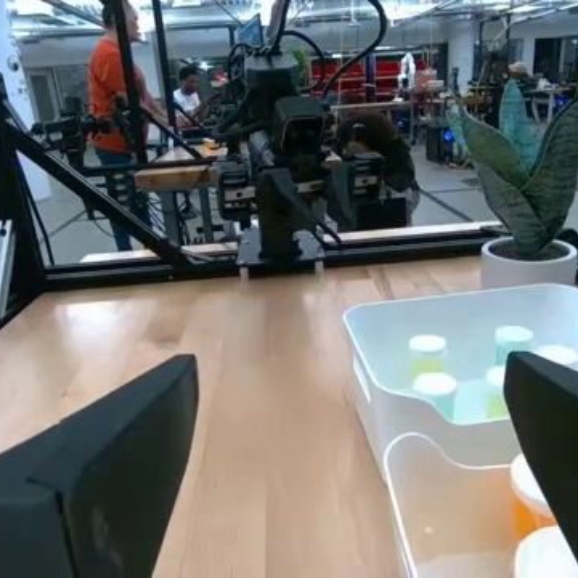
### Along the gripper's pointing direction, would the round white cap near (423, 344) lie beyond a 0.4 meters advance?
Nope

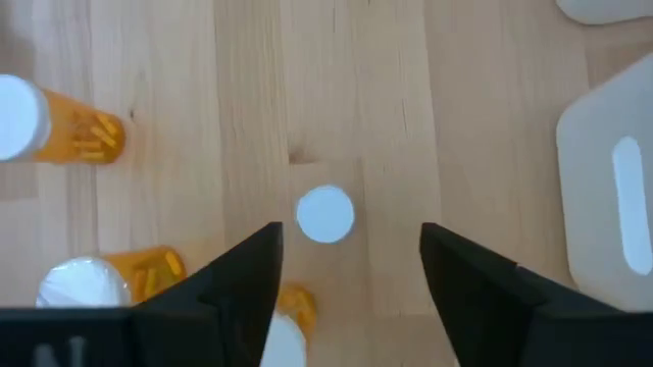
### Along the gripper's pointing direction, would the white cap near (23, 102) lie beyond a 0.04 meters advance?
Yep

